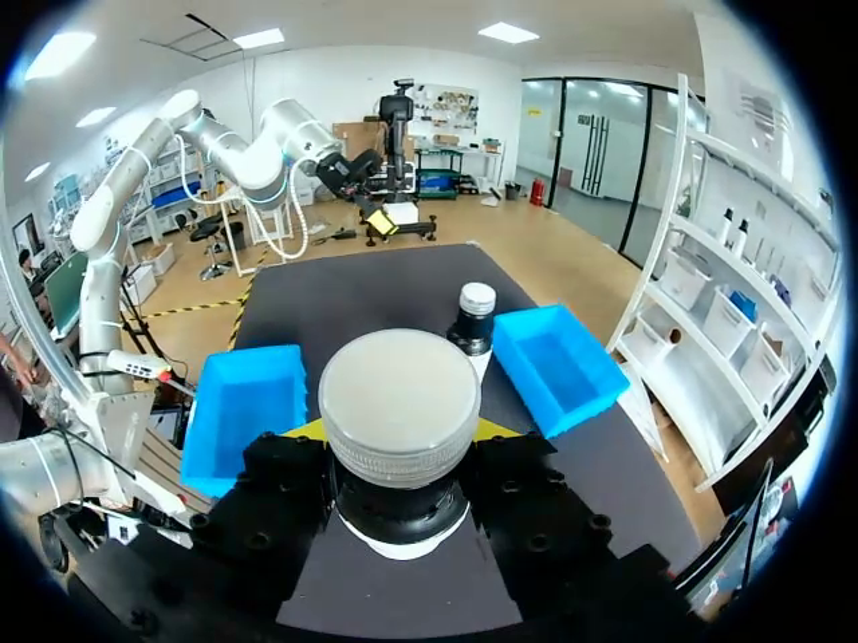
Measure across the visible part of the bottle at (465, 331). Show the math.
Physical size ~ 5.4 cm
Opposite edges: (448, 330), (491, 333)
Size in the image = sqrt((491 - 448)**2 + (333 - 330)**2) = 43 px
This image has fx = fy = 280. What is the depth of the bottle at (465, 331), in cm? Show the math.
Distance = focal length * physical size / size in the image = 280 * 5.4 / 43 = 35.2 cm
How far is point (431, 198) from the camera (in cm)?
386.6
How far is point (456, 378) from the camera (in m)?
0.075
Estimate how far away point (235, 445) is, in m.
0.325
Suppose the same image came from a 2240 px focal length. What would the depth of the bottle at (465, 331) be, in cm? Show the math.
Distance = focal length * physical size / size in the image = 2240 * 5.4 / 43 = 281.3 cm
